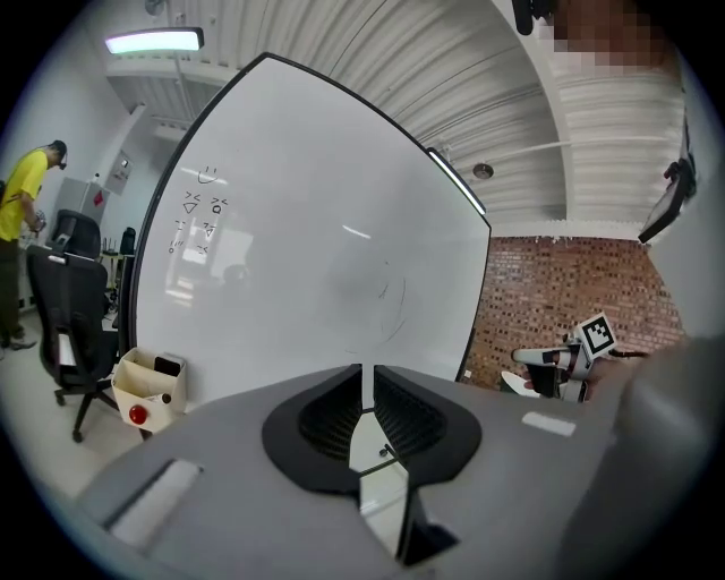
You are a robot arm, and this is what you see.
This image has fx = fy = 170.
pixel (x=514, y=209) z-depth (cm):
193.5
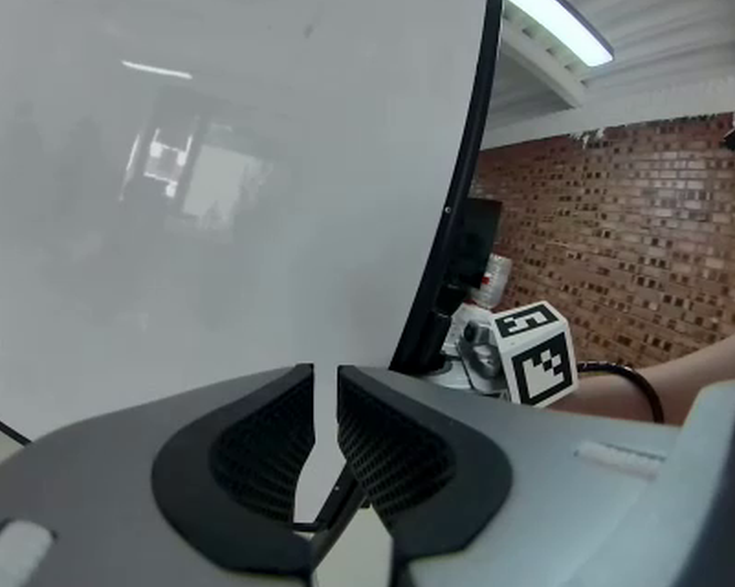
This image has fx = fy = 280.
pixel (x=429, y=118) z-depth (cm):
21.2
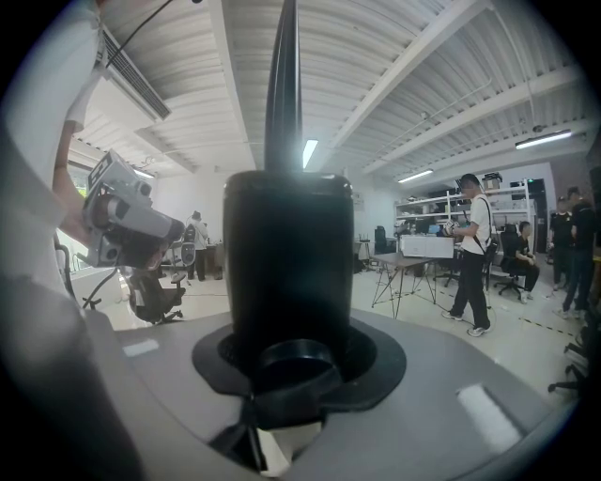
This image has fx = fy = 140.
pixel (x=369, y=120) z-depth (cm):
185.3
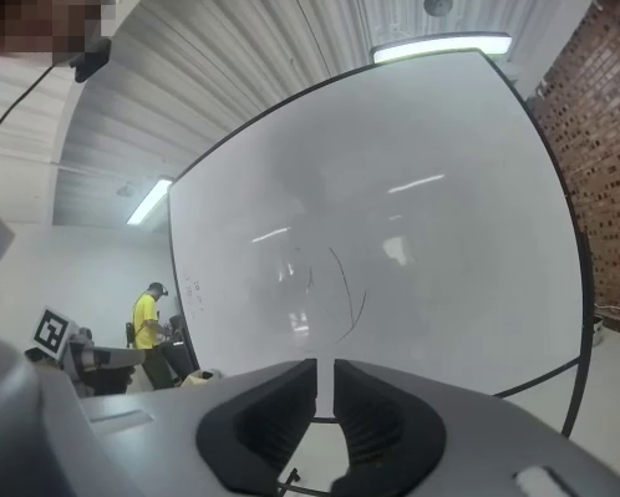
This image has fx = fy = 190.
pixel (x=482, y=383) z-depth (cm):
24.0
